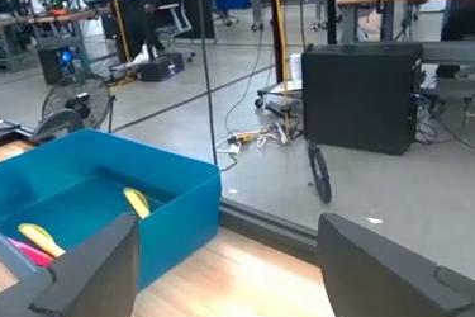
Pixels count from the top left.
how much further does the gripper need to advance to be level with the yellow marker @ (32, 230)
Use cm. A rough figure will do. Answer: roughly 28 cm
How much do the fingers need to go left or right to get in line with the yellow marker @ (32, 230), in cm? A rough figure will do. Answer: left by 18 cm
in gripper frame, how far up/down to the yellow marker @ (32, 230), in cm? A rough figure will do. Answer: down by 16 cm
